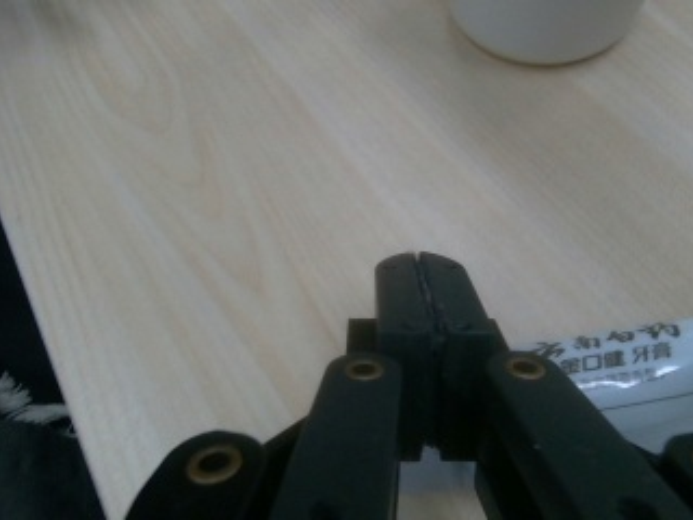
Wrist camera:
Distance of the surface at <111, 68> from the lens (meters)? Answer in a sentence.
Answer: The camera is 0.194 metres from the surface at <111, 68>.
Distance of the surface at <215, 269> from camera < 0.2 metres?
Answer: yes
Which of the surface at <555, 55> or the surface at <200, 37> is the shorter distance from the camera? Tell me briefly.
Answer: The surface at <555, 55>, I think.
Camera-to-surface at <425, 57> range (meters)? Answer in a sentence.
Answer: I'd say 0.175 metres.
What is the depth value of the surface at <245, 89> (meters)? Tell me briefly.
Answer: Maybe 0.180 metres.
